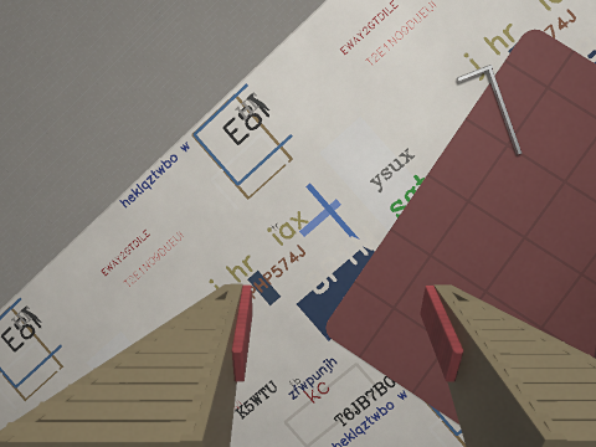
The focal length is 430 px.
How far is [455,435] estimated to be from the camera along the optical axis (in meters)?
0.34

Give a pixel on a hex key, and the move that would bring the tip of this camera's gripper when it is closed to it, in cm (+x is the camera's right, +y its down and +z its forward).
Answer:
(499, 99), offset (13.6, -11.1, 19.4)

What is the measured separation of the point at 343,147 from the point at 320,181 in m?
0.03

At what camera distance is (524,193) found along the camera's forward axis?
1.049ft

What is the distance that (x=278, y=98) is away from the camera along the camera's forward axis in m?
0.33

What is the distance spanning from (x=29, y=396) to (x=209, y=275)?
0.630ft

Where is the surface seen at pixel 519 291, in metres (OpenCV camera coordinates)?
(0.167, 0.051, 0.325)

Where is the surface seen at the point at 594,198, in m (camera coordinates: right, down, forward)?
(0.217, -0.019, 0.315)

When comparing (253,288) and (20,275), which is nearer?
(253,288)

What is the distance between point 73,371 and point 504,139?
1.287ft

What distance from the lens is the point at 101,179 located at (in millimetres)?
1233

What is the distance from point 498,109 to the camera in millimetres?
318

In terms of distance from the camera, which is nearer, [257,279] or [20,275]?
[257,279]

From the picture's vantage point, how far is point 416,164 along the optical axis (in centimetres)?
32.7

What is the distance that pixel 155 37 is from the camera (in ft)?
3.91

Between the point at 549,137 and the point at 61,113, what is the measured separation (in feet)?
4.19

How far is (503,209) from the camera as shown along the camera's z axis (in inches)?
12.68
